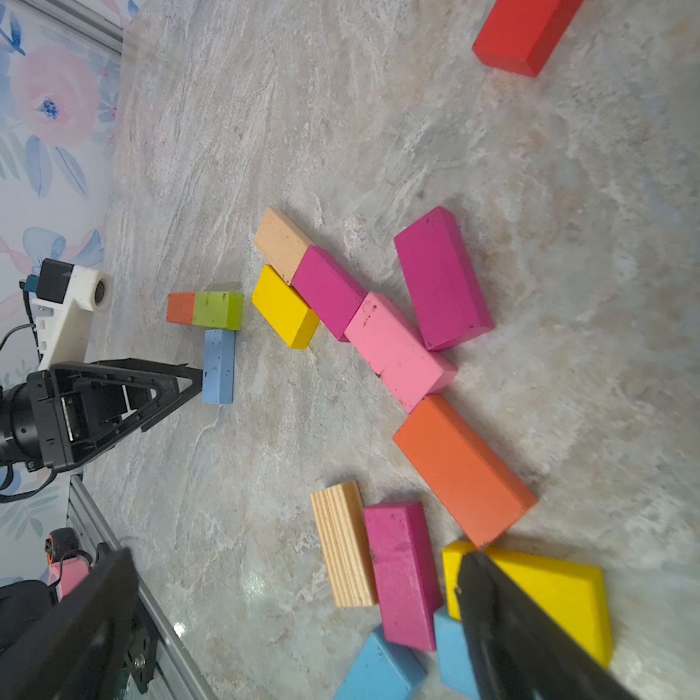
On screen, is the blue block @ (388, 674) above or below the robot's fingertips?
below
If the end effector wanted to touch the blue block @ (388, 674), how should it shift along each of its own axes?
right: 4.2 cm; down: 13.9 cm; forward: 4.7 cm
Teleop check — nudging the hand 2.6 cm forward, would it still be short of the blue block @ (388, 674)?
yes
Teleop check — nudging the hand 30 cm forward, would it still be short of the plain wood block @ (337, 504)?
no
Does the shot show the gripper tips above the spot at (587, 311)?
no
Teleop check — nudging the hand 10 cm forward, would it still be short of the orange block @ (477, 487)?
no
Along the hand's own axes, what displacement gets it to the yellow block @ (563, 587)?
right: 9.6 cm; down: 5.1 cm; forward: 3.2 cm
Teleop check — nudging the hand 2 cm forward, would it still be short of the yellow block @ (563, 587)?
yes
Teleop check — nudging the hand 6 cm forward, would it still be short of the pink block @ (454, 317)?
yes
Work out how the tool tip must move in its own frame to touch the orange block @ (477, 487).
right: 7.5 cm; down: 3.8 cm; forward: 6.6 cm
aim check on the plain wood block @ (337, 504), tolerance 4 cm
no
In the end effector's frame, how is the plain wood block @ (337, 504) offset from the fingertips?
right: 1.8 cm; down: 9.1 cm; forward: 10.6 cm
